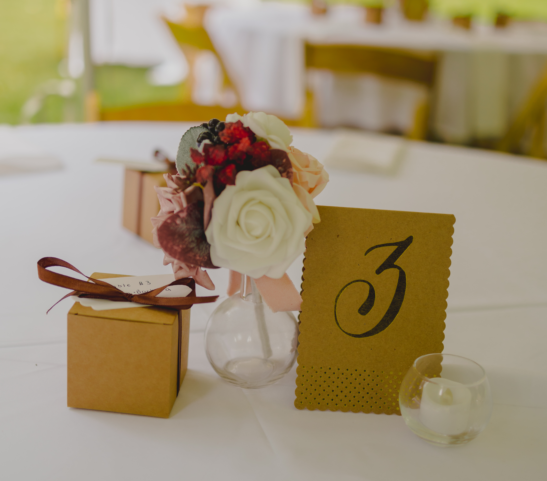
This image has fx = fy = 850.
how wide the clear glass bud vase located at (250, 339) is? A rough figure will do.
around 0.07 m

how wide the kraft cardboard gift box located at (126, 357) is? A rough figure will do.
around 0.09 m

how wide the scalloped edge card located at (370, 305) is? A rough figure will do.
around 0.12 m

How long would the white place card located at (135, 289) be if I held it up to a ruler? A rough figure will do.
around 0.09 m

